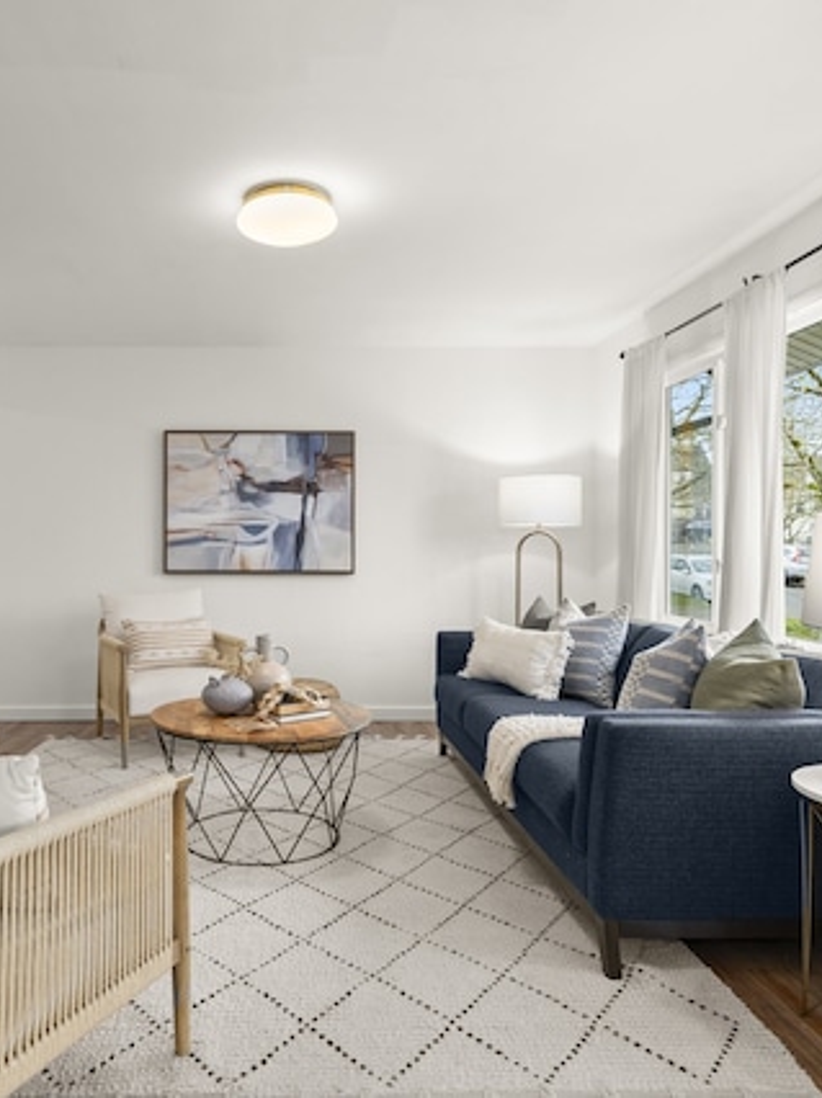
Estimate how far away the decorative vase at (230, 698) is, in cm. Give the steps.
Edges: (200, 695), (254, 695)
Physical span ≈ 21.7 cm
Span in the image = 254 - 200 = 54 px
Focal length ≈ 810 px
Distance from the camera = focal length * physical span / span in the image = 810 * 21.7 / 54 = 325.5 cm
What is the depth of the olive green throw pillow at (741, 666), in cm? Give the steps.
Edges: (692, 690), (806, 690)
Physical span ≈ 35.3 cm
Span in the image = 806 - 692 = 114 px
Distance from the camera = focal length * physical span / span in the image = 810 * 35.3 / 114 = 250.8 cm
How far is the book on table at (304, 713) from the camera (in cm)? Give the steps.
Edges: (278, 715), (331, 712)
Physical span ≈ 21.5 cm
Span in the image = sqrt((331 - 278)^2 + (715 - 712)^2) = 53 px
Distance from the camera = focal length * physical span / span in the image = 810 * 21.5 / 53 = 328.6 cm
